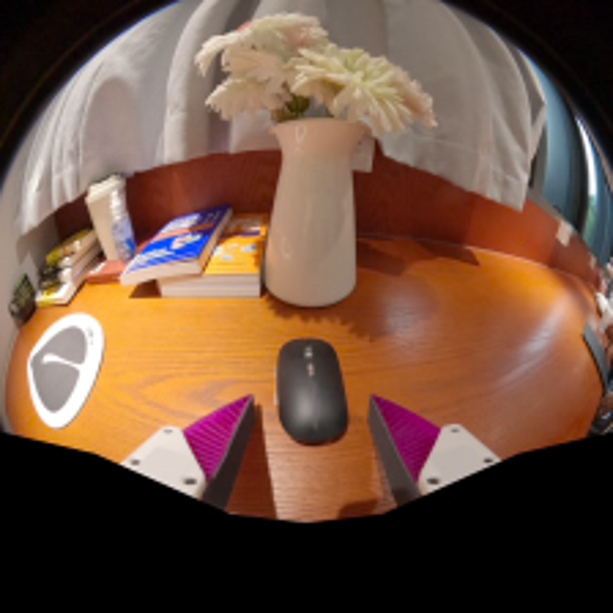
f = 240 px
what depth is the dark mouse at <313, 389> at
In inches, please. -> Roughly 7.3 inches from the viewpoint.
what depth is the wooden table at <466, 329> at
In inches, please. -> Roughly 11.2 inches from the viewpoint.
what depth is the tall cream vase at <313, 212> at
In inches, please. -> Roughly 9.6 inches from the viewpoint.
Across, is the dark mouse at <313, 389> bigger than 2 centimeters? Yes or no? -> yes
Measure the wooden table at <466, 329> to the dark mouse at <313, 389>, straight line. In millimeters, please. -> approx 245 millimeters
